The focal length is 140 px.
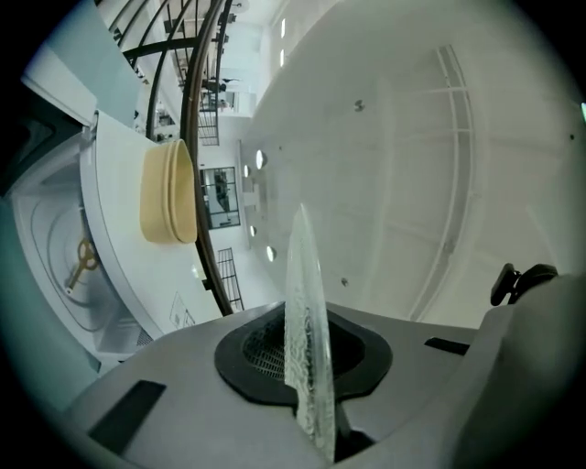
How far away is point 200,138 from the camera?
4207 mm
